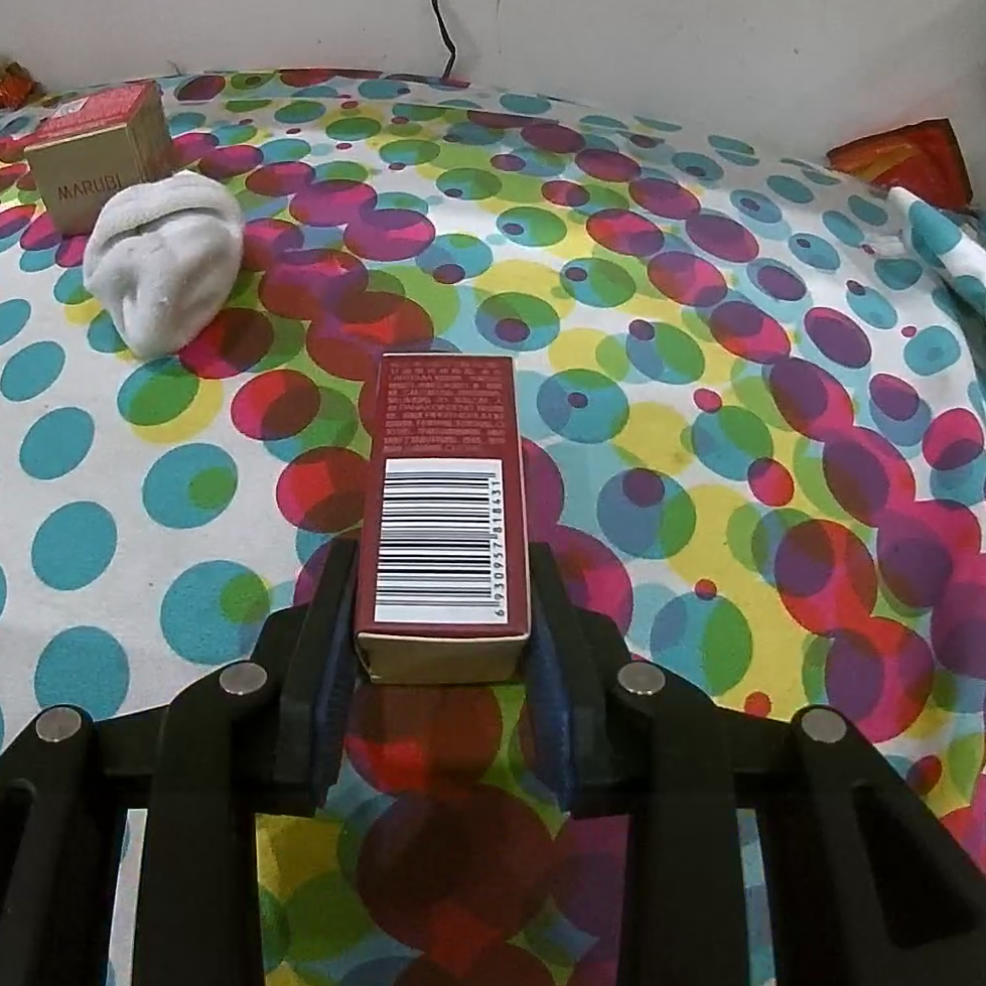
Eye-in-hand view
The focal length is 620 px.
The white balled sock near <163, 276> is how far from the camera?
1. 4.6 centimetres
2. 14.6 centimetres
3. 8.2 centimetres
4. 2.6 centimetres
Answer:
2.
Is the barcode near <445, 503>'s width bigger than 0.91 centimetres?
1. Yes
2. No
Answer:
1.
